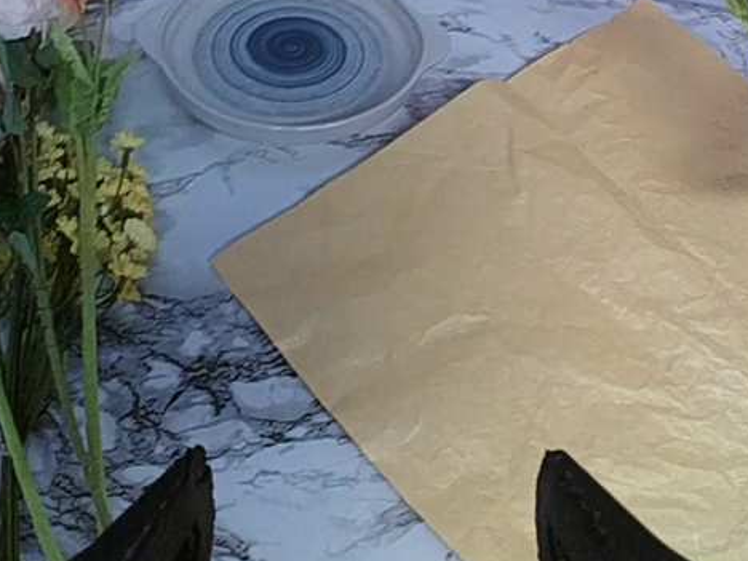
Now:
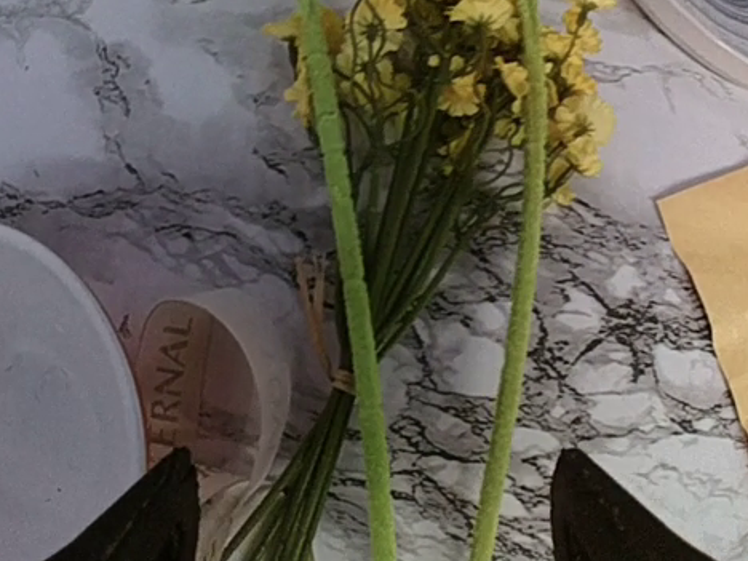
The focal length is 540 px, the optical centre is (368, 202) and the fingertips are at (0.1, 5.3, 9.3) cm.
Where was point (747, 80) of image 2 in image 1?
[309, 139]
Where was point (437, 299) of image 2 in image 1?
[60, 392]
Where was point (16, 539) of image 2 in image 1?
out of view
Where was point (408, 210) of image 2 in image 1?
[25, 339]
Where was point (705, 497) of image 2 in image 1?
[319, 490]
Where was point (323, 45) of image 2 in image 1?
out of view
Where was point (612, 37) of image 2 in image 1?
[179, 154]
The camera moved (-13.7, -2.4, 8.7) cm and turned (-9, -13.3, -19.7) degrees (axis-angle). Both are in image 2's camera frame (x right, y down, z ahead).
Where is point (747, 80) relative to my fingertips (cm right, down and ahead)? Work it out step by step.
Same point in image 1: (309, 139)
Lens distortion: too large to triangulate
Depth ≈ 22.0 cm
Right of the camera ≈ 19.0 cm
Down from the camera ≈ -6.1 cm
From the fingertips = (right, down, depth) − fingertips = (19.0, -6.1, 22.0) − (0.1, 5.3, 9.3) = (18.9, -11.4, 12.7) cm
Between the fingers? no
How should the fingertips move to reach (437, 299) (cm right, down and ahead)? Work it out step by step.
Same point in image 1: (60, 392)
Lens distortion: too large to triangulate
Depth ≈ 18.3 cm
Right of the camera = (x − centre x) × depth / focal length = (437 − 368) × 18.3 / 540 = 2.3 cm
Down from the camera = (y − centre y) × depth / focal length = (299 − 202) × 18.3 / 540 = 3.3 cm
From the fingertips = (right, down, depth) − fingertips = (2.3, 3.3, 18.3) − (0.1, 5.3, 9.3) = (2.2, -2.0, 9.0) cm
Between the fingers? no
